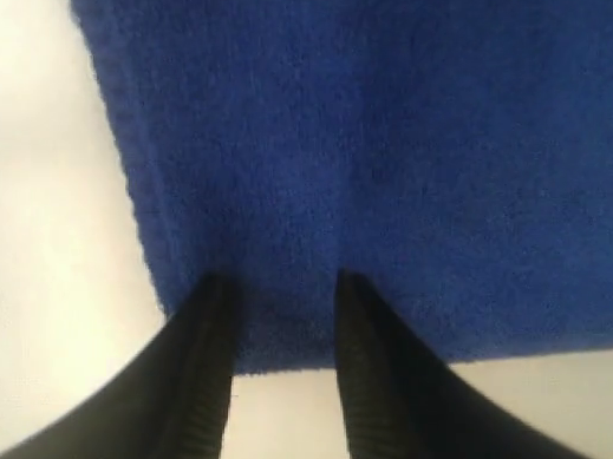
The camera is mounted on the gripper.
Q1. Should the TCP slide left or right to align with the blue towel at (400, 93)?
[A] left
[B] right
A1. B

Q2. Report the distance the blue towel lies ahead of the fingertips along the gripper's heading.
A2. 0.013 m

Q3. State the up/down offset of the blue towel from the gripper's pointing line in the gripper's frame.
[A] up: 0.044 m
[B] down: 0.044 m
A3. A

